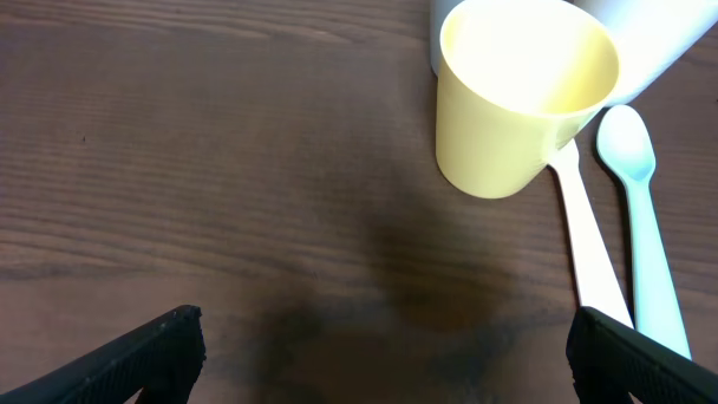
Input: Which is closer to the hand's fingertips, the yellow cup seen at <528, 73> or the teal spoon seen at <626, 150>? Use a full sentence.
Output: Of the yellow cup seen at <528, 73> and the teal spoon seen at <626, 150>, the fingers are closer to the yellow cup.
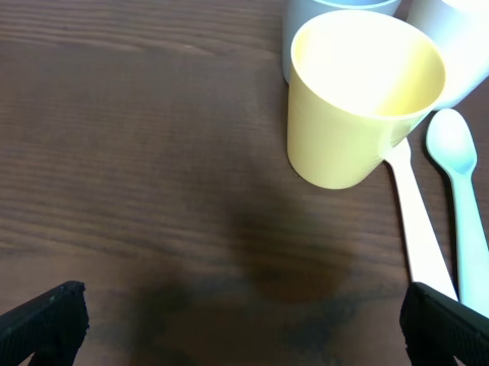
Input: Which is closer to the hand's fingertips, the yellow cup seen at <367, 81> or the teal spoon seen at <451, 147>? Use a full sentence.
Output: Of the yellow cup seen at <367, 81> and the teal spoon seen at <451, 147>, the fingers are closer to the yellow cup.
